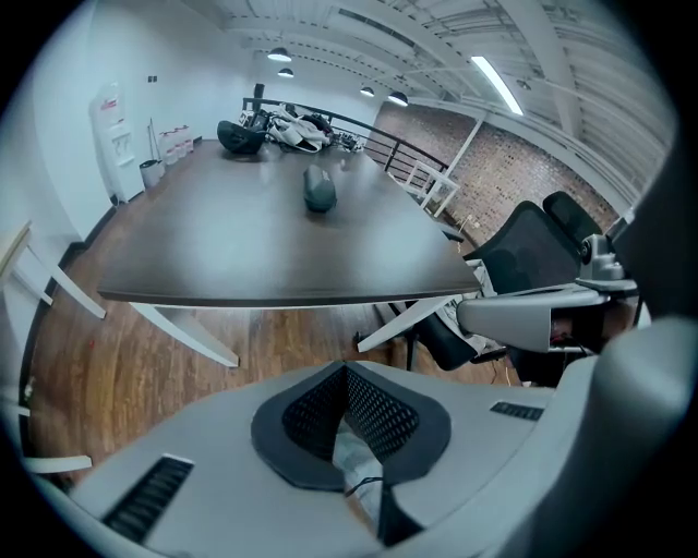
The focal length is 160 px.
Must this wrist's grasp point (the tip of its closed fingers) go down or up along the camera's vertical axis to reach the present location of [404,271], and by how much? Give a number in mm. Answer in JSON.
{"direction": "up", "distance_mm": 55}

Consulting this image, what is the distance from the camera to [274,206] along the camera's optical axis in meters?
0.296

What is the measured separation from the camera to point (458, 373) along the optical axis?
3.411 feet

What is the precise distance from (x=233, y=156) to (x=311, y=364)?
3.152ft

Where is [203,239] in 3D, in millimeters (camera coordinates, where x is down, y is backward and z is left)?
(-50, -199, 206)

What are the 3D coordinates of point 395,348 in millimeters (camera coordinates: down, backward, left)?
(494, -996, -343)

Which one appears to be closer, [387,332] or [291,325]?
[387,332]

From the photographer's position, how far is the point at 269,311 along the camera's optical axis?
0.886 meters

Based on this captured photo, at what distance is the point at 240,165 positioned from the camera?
38.2 centimetres

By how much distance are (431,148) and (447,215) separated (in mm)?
1872

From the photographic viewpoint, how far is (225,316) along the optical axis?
774 mm

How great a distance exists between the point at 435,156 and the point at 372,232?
4580 millimetres

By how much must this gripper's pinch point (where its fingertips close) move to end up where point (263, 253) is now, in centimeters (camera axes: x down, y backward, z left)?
(-8.1, -10.9, 12.0)

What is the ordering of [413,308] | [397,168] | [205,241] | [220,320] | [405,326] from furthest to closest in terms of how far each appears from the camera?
1. [397,168]
2. [220,320]
3. [405,326]
4. [413,308]
5. [205,241]

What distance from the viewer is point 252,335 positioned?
0.774m

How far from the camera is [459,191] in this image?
2910 mm

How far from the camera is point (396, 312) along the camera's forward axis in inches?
42.21

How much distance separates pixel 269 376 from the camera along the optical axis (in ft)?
2.243

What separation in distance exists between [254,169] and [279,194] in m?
0.169

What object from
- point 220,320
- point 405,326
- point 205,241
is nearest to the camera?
point 205,241

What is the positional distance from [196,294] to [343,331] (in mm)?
888

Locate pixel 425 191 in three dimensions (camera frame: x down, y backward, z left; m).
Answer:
(-1.840, -3.257, -1.864)

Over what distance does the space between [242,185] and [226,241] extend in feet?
0.628

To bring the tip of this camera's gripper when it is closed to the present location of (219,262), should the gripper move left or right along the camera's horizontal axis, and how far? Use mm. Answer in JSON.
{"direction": "left", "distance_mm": 170}

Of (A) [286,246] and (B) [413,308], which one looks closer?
(A) [286,246]

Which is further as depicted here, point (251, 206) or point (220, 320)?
point (220, 320)

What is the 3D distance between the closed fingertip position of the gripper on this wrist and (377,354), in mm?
959
